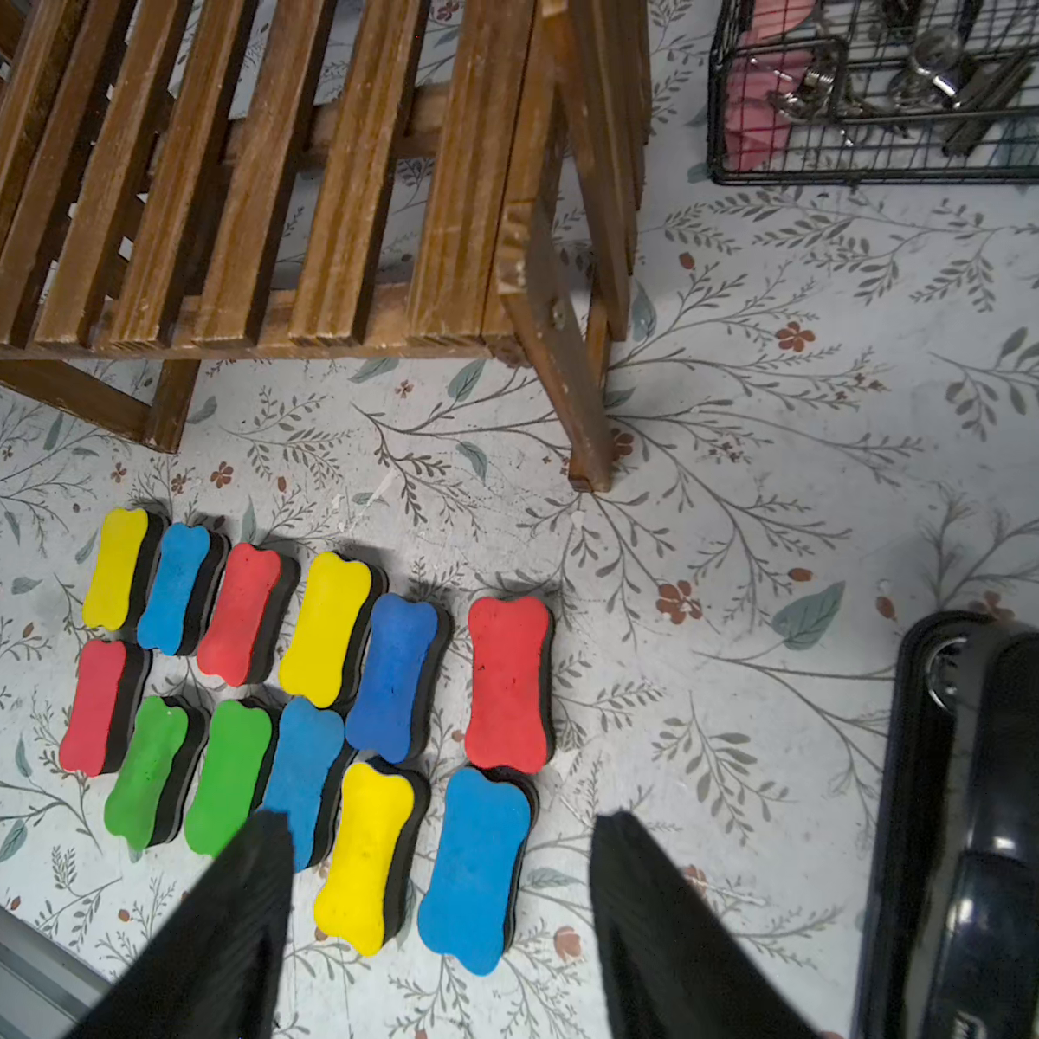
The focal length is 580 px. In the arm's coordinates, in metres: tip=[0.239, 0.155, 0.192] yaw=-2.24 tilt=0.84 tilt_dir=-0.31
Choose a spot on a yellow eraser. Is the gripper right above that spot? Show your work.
Yellow eraser: pixel (364, 860)
Where the gripper would land: (600, 757)
Error right in the image ≈ -0.107 m
Error up in the image ≈ -0.044 m
Image right, in the arm's axes = (cos(yaw), sin(yaw)) = (cos(-2.24), sin(-2.24)) = (-0.620, -0.784)
Image up, in the arm's axes = (-sin(yaw), cos(yaw)) = (0.784, -0.620)
Move = error right * image right + error up * image up = -0.107 * (-0.620, -0.784) + (-0.044) * (0.784, -0.620) = (0.032, 0.111) m
Goal = tip + move = (0.239, 0.155) + (0.032, 0.111) = (0.271, 0.266) m
Length of the move = sqrt(0.032^2 + 0.111^2) = 0.116 m
Lined up (within 0.02 m)? 0.116 >= 0.02, so no
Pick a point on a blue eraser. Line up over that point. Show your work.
Blue eraser: pixel (477, 868)
Where the gripper would land: (600, 757)
Error right in the image ≈ -0.053 m
Error up in the image ≈ -0.043 m
Image right, in the arm's axes = (cos(yaw), sin(yaw)) = (cos(-2.24), sin(-2.24)) = (-0.620, -0.784)
Image up, in the arm's axes = (-sin(yaw), cos(yaw)) = (0.784, -0.620)
Move = error right * image right + error up * image up = -0.053 * (-0.620, -0.784) + (-0.043) * (0.784, -0.620) = (-0.001, 0.068) m
Goal = tip + move = (0.239, 0.155) + (-0.001, 0.068) = (0.238, 0.223) m
Length of the move = sqrt((-0.001)^2 + 0.068^2) = 0.068 m
Lined up before moving (within 0.02 m)? 0.068 >= 0.02, so no
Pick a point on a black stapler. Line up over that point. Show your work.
Black stapler: pixel (990, 810)
Where the gripper would land: (600, 757)
Error right in the image ≈ 0.117 m
Error up in the image ≈ -0.006 m
Image right, in the arm's axes = (cos(yaw), sin(yaw)) = (cos(-2.24), sin(-2.24)) = (-0.620, -0.784)
Image up, in the arm's axes = (-sin(yaw), cos(yaw)) = (0.784, -0.620)
Move = error right * image right + error up * image up = 0.117 * (-0.620, -0.784) + (-0.006) * (0.784, -0.620) = (-0.077, -0.088) m
Goal = tip + move = (0.239, 0.155) + (-0.077, -0.088) = (0.162, 0.067) m
Length of the move = sqrt((-0.077)^2 + (-0.088)^2) = 0.117 m
Lined up before moving (within 0.02 m)? 0.117 >= 0.02, so no
